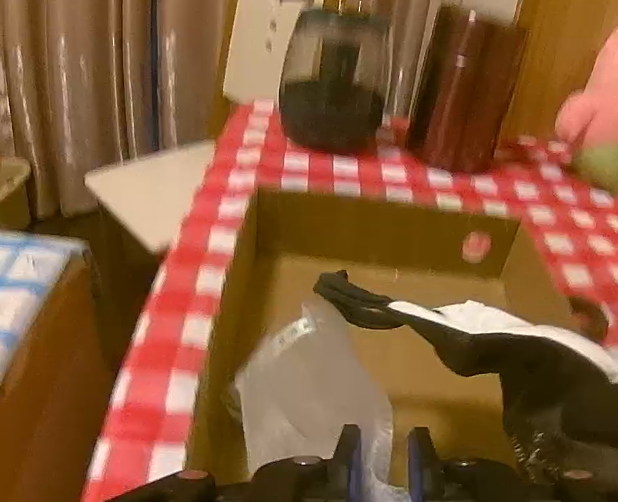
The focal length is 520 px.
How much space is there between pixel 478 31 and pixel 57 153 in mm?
1608

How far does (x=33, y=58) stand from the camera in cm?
150.9

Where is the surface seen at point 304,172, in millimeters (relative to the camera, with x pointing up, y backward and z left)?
(84, -550, 6)

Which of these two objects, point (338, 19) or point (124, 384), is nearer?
point (124, 384)

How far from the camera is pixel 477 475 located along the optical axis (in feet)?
0.290

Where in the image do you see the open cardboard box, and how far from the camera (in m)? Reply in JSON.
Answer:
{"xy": [263, 303], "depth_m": 0.368}

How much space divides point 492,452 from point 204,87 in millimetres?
1517

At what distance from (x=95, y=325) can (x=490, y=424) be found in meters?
0.905

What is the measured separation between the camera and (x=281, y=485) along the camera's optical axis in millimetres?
87

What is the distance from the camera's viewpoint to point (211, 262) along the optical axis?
407mm

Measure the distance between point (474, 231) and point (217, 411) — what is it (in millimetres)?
254

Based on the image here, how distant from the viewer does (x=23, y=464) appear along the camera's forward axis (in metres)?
0.678

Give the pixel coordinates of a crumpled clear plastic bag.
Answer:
(309, 386)

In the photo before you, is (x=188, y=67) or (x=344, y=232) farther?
(x=188, y=67)

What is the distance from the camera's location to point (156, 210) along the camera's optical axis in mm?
1090

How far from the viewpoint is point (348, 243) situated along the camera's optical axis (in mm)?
408

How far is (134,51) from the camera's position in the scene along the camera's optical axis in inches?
57.15

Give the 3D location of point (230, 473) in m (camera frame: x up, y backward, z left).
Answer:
(-0.108, -0.239, 0.041)

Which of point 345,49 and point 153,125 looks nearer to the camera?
point 345,49
